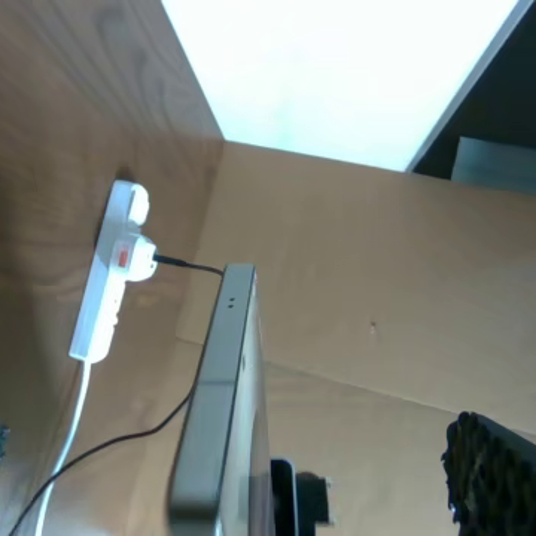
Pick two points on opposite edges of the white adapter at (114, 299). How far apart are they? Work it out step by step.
True size ≈ 20.7 cm
Edges: (99, 361), (143, 187)
Apparent size = sqrt((143 - 99)^2 + (361 - 187)^2) = 179 px
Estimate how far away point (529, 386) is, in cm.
81.3
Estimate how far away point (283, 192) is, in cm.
93.9
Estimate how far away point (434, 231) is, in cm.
87.5
